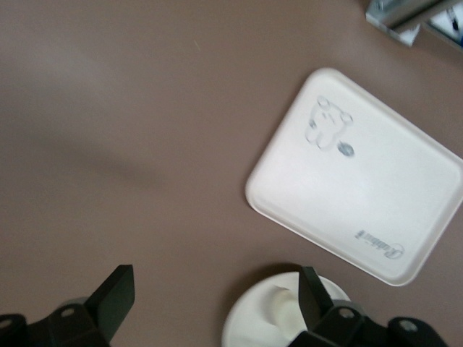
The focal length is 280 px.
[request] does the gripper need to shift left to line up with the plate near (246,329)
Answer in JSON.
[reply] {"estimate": false}
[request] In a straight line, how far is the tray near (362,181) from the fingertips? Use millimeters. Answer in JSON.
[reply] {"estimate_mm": 308}
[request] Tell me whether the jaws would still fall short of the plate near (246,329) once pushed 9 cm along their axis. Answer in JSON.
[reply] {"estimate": true}
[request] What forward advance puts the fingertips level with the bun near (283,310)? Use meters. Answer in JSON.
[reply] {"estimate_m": 0.200}
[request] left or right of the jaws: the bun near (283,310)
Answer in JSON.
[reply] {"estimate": "right"}
